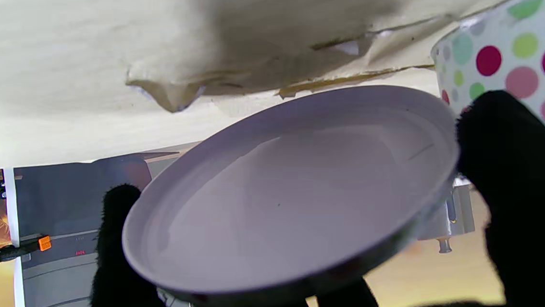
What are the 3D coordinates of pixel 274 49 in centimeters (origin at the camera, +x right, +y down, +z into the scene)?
(0.1, -4.4, 11.1)

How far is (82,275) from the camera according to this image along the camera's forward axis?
0.542 m

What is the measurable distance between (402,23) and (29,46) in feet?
0.425

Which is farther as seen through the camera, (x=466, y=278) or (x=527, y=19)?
(x=466, y=278)

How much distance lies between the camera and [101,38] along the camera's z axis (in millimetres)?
80

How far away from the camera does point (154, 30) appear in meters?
0.080

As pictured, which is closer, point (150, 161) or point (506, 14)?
point (506, 14)

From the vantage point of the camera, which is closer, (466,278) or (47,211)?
(466,278)

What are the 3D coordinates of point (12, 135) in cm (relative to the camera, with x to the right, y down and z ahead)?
(-18.8, -1.3, 19.1)

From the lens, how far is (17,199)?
524 millimetres

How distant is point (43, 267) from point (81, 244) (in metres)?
0.089

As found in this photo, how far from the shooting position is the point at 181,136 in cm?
39.1

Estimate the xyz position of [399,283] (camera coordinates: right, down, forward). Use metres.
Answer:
(0.234, 0.239, 0.477)

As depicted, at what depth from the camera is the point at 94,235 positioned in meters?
0.551

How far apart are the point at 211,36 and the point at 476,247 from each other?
0.578 meters

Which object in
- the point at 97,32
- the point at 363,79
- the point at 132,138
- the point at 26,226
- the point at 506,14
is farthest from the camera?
the point at 26,226

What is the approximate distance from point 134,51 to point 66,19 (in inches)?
0.95

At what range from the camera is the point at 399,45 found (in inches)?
5.27

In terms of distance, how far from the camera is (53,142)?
0.823 feet

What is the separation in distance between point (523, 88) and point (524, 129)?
5.9cm

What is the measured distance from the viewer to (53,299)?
1.769 ft

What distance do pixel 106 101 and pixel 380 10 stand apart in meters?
0.143

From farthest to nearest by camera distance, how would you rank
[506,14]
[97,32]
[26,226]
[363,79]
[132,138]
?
[26,226]
[132,138]
[363,79]
[506,14]
[97,32]
